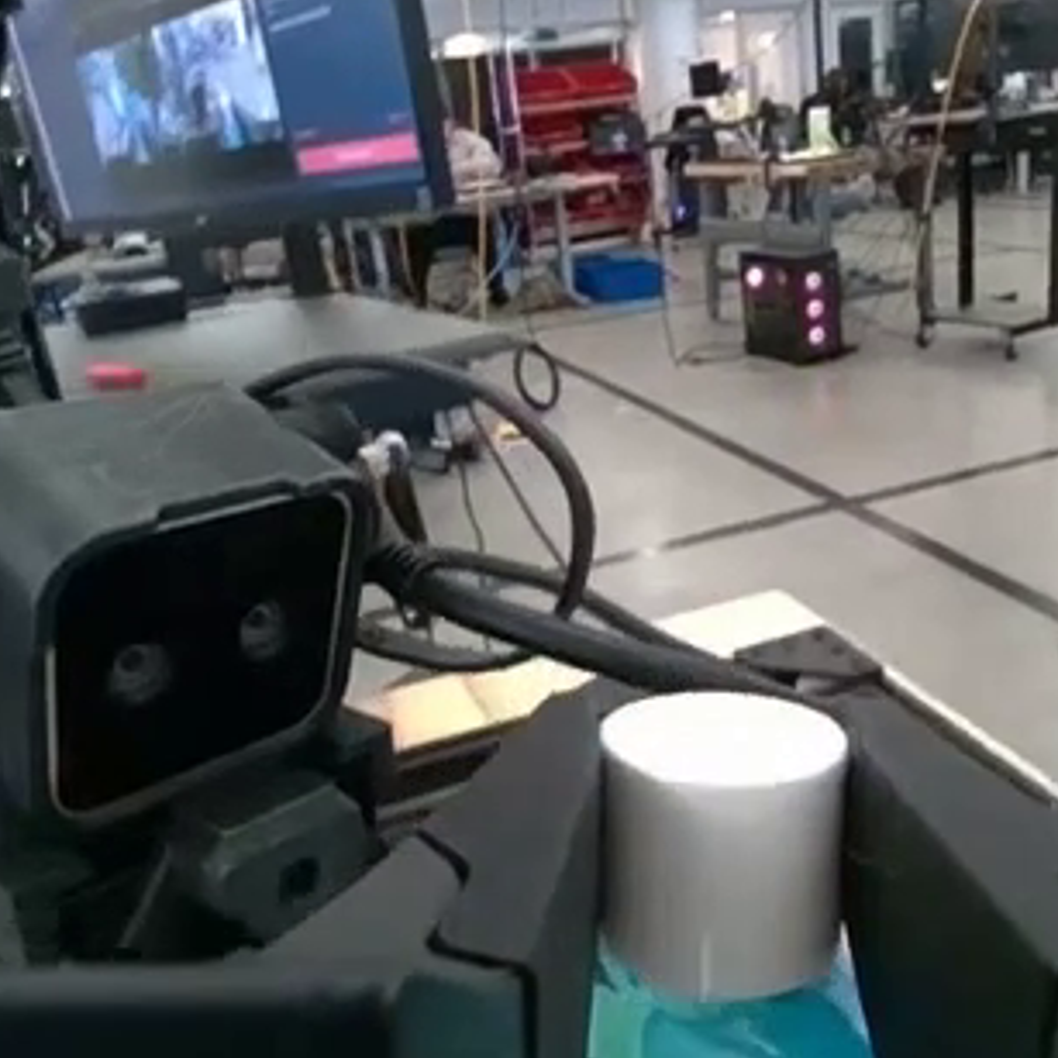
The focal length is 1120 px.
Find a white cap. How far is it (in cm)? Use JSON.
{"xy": [721, 759], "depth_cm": 9.2}
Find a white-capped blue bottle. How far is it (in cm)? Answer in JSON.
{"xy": [728, 1045], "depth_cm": 9.1}
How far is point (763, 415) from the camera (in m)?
4.158
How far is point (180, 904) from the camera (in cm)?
14.3
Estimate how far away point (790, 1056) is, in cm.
9.2
